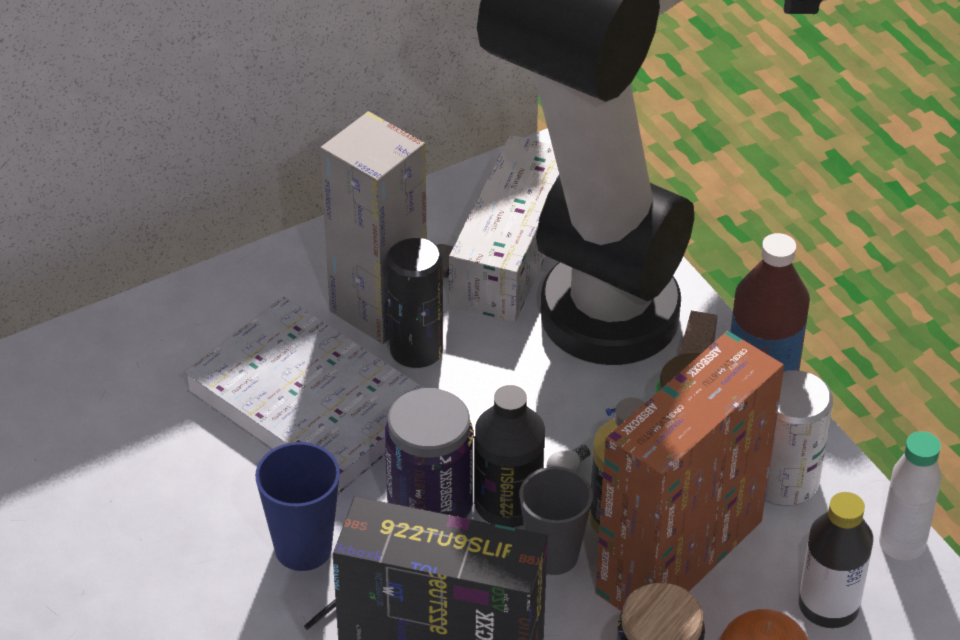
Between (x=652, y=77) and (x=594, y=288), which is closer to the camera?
(x=594, y=288)

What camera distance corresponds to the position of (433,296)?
7.282ft

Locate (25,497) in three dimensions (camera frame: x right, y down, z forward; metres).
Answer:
(-0.424, 0.166, 2.170)

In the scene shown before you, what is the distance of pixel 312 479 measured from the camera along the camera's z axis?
210.2 centimetres

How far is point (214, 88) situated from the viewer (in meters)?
2.338

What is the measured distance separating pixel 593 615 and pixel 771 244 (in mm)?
370

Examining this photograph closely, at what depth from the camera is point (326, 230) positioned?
2.257m

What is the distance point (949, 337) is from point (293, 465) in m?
1.504

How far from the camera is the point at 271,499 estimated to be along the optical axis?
203.2 cm

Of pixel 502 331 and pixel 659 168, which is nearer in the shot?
pixel 502 331

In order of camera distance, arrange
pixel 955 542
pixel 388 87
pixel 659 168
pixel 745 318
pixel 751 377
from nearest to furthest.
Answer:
1. pixel 751 377
2. pixel 745 318
3. pixel 388 87
4. pixel 955 542
5. pixel 659 168

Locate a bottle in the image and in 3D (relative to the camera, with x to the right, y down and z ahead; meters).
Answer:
(836, 563), at (0.307, 0.210, 2.003)

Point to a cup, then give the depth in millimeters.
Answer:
(557, 513), 2118 millimeters

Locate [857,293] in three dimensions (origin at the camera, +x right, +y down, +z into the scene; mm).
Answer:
(552, -39, 3396)

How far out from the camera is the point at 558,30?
74.73 inches

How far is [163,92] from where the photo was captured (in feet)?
7.565

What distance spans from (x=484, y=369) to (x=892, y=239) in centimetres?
134.9

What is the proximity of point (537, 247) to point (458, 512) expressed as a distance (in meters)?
0.341

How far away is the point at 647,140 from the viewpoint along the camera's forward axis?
11.907ft
